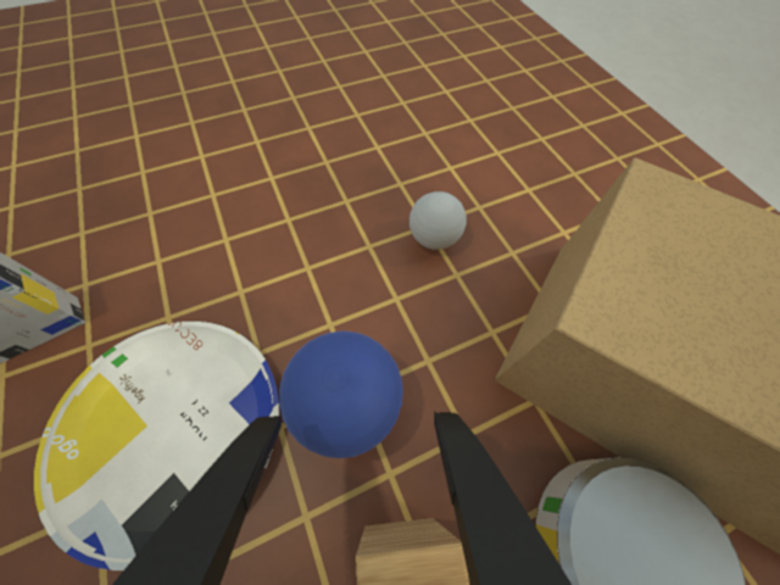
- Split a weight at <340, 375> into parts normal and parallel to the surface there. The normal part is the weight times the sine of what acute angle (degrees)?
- 84 degrees
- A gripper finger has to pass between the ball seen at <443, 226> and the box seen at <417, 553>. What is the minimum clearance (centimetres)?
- 17.2 centimetres
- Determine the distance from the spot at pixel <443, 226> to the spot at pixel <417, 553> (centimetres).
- 18.8 centimetres
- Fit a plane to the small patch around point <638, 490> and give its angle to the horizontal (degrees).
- 0 degrees
